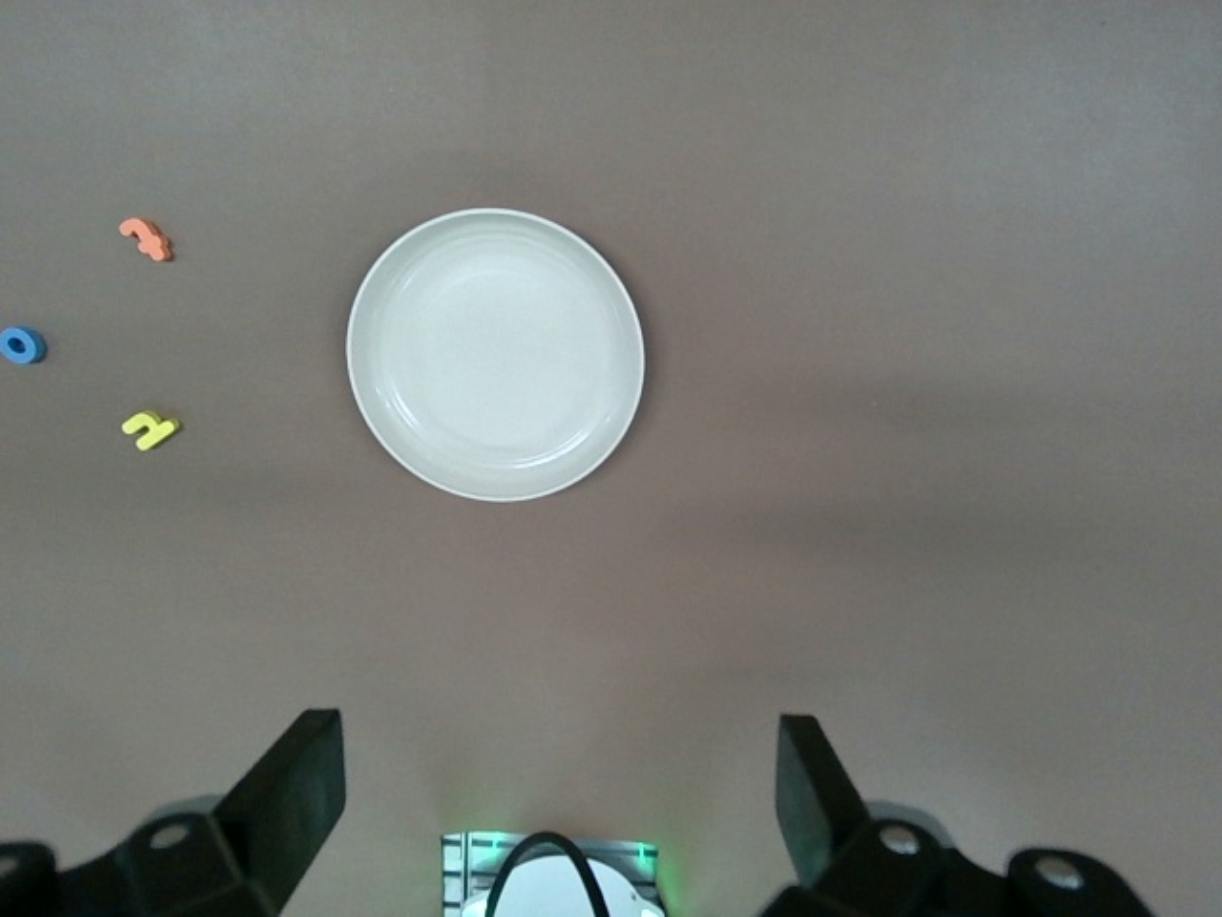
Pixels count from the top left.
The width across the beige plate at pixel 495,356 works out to twenty centimetres.
